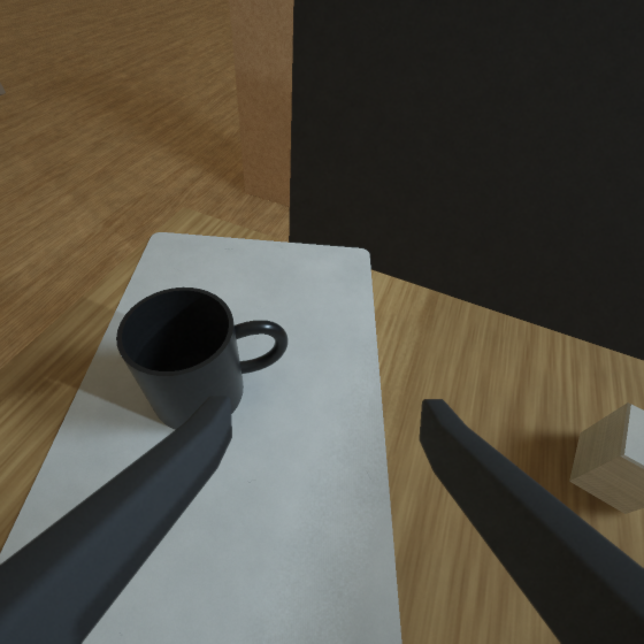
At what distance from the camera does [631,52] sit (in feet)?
1.462

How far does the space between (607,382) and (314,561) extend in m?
0.294

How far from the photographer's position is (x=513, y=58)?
49.0 centimetres

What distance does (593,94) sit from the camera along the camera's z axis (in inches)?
19.12

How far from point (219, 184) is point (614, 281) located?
1776 mm

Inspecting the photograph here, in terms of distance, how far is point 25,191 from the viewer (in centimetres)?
178.2

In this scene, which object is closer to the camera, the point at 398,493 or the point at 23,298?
the point at 398,493

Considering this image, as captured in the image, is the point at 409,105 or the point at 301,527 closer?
the point at 301,527

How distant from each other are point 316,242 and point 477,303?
0.368 m

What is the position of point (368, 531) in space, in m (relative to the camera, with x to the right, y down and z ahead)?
(0.030, 0.136, 0.246)

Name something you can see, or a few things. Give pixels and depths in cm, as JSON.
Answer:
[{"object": "block", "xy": [613, 459], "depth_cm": 24.1}, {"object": "mug", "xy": [185, 343], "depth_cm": 29.9}]

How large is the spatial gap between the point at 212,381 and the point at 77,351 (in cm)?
15.3

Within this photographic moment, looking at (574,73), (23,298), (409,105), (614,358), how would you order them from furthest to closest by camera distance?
(23,298)
(409,105)
(574,73)
(614,358)

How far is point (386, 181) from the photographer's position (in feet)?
2.217

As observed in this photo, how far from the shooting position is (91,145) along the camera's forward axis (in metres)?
2.077

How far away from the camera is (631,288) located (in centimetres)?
64.7

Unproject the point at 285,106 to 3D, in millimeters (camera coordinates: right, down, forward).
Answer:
(-145, -863, 1517)

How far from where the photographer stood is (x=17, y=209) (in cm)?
169.6
